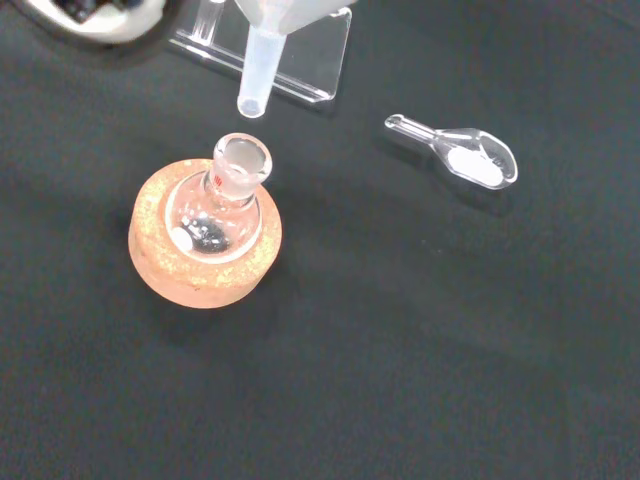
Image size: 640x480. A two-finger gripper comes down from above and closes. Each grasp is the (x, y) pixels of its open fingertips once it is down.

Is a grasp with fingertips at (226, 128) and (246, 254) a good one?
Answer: Yes

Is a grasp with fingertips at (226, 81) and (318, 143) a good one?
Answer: No

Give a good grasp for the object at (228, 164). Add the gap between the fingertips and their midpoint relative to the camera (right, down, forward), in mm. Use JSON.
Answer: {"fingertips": [[181, 141], [290, 207]], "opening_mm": 63, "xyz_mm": [-43, -33, 305]}

